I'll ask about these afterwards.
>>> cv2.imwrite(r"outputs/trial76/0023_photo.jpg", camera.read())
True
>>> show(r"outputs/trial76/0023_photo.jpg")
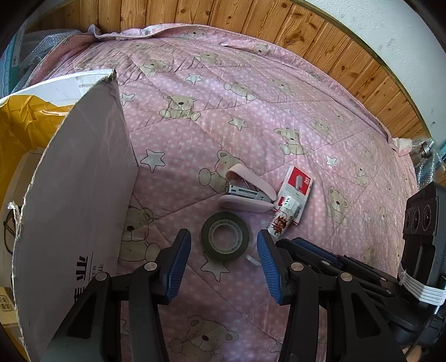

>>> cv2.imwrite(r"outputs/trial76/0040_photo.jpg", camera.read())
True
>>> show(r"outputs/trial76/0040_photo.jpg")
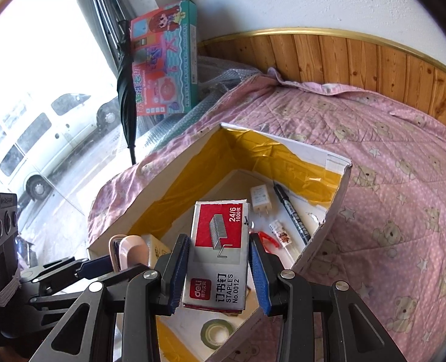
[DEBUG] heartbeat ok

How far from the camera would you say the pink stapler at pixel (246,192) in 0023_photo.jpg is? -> Roughly 17.7 centimetres from the viewpoint.
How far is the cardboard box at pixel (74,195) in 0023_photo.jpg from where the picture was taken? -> 6.5 centimetres from the camera.
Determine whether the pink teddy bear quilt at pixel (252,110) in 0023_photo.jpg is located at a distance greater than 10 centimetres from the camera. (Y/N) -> Y.
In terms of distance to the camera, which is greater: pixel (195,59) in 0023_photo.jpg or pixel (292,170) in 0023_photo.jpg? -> Probably pixel (195,59) in 0023_photo.jpg.
